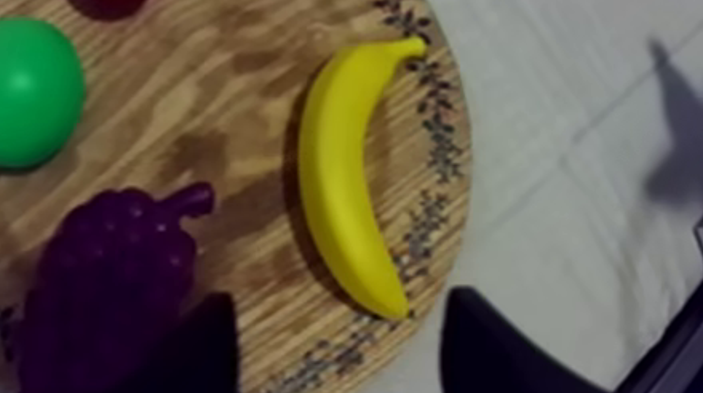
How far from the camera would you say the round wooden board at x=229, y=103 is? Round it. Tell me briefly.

Close to 33 centimetres.

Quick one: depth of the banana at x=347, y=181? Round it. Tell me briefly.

About 31 centimetres.

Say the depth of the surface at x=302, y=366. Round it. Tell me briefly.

Roughly 32 centimetres.

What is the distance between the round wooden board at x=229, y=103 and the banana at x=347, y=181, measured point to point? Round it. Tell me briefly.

Straight line: 8 centimetres.

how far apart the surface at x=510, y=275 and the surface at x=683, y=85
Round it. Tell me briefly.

Close to 24 centimetres.

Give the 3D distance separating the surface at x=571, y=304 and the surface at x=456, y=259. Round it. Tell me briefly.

Around 10 centimetres, point to point.

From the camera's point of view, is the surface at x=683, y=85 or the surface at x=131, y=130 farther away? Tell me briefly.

It's the surface at x=683, y=85.

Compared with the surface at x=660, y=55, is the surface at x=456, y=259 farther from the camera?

no

